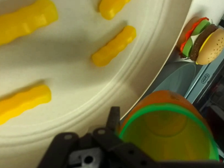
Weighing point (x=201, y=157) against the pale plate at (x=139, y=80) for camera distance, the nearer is point (x=201, y=157).
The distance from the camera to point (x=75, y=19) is 15.3 centimeters.
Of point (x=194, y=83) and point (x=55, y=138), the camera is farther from point (x=194, y=83).
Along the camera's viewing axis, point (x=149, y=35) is 23.4 centimeters out.
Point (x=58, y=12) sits 13.9 centimeters from the camera.
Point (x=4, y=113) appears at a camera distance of 14.1 centimeters.
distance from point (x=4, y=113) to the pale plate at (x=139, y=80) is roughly 16.1 centimeters
